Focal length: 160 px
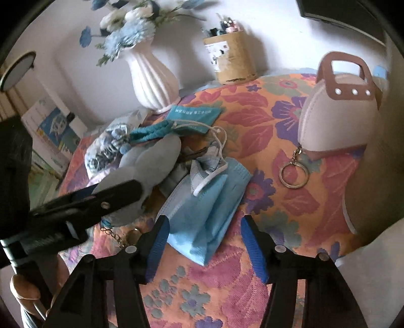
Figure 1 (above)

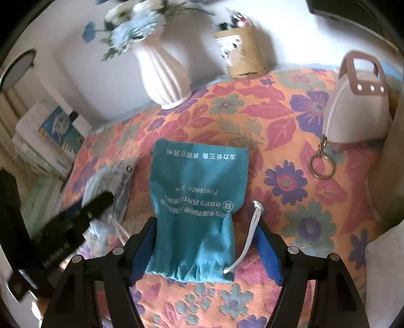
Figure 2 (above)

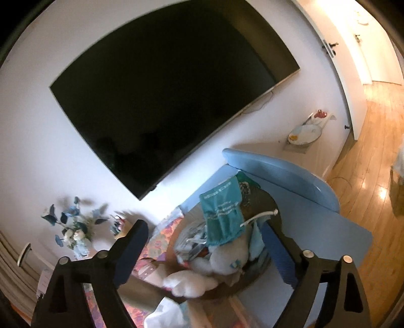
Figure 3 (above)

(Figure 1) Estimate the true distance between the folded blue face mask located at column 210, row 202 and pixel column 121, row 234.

Approx. 11.8 cm.

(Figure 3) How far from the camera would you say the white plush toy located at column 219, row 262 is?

Approx. 23.2 cm.

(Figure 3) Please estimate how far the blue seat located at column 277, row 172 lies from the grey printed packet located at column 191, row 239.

Approx. 24.9 cm.

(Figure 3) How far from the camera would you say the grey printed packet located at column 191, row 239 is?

Approx. 30.4 cm.

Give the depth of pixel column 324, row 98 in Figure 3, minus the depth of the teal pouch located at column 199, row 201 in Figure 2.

67.2 cm.

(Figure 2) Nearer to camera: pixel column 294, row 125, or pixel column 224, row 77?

Pixel column 294, row 125.

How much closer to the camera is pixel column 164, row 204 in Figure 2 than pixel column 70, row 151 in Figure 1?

30.0 cm.

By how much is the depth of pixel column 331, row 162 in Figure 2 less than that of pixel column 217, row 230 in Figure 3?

15.6 cm.

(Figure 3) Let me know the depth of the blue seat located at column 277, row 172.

Approx. 34.2 cm.

